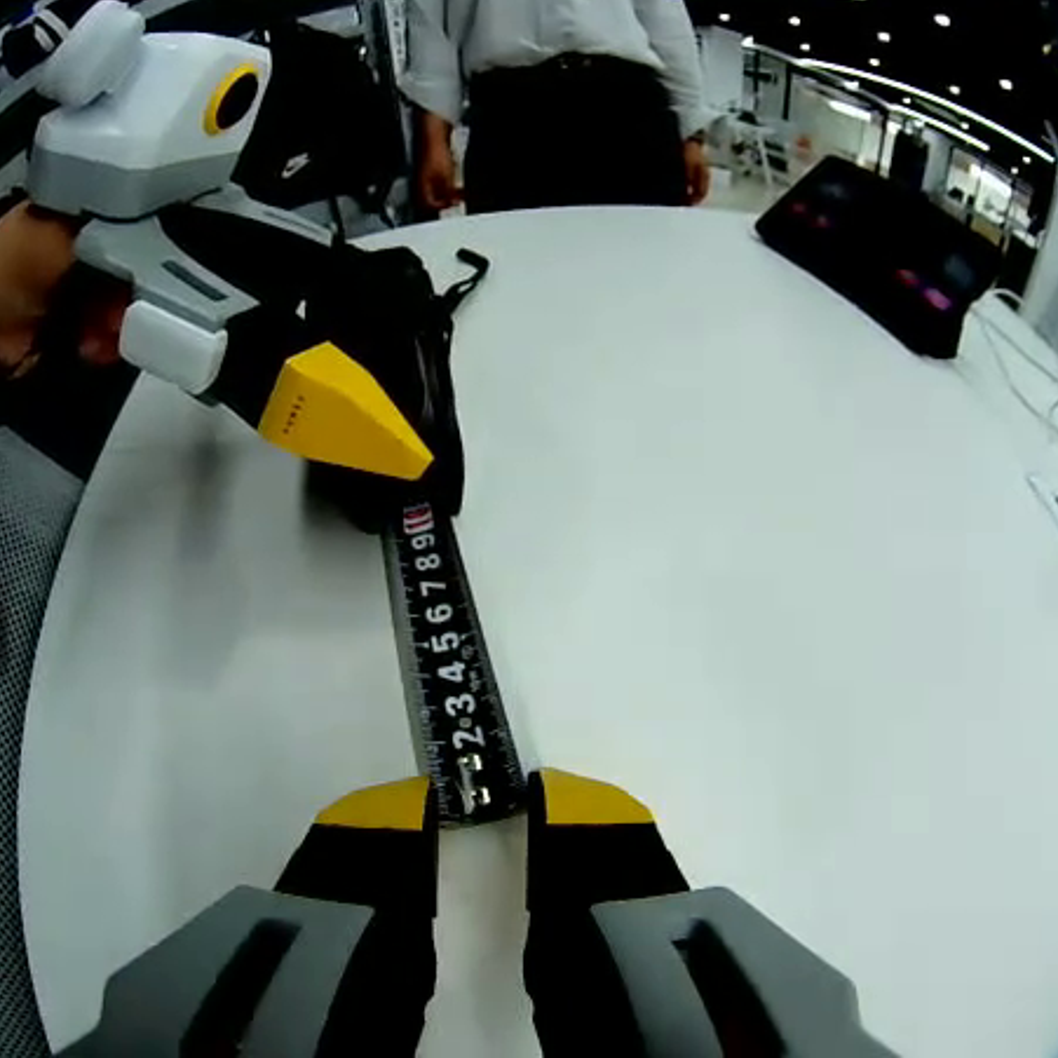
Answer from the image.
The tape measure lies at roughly 11 centimeters from the camera.
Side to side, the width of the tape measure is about 2 centimeters.
